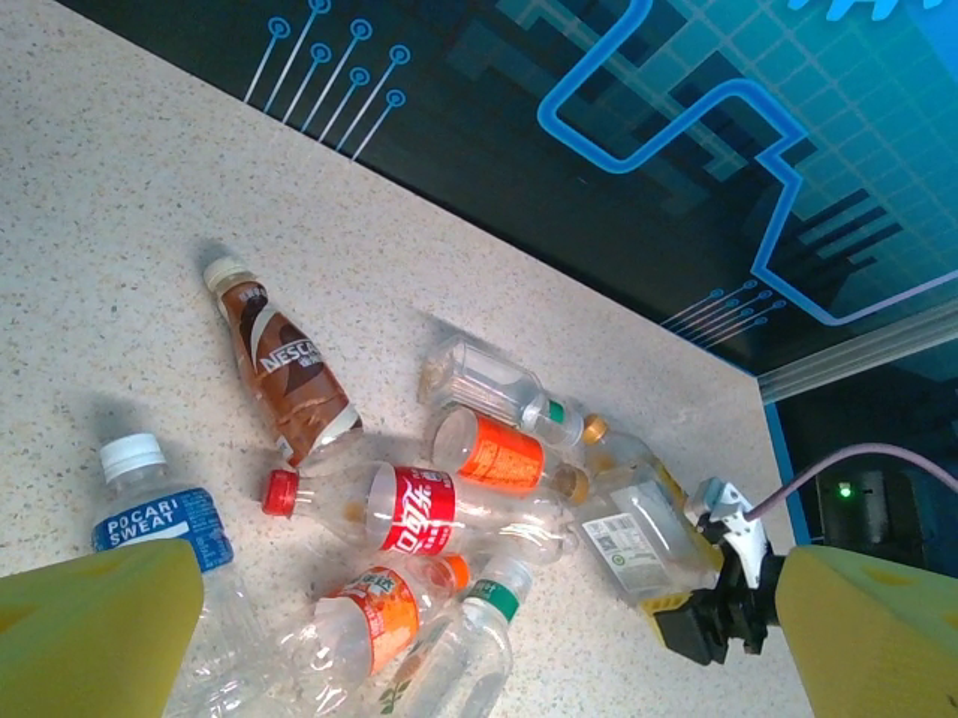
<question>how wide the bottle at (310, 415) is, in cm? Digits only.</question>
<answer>5.0</answer>
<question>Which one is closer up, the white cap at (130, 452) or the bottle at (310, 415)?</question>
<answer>white cap</answer>
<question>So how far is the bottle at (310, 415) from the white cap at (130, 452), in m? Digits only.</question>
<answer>0.105</answer>
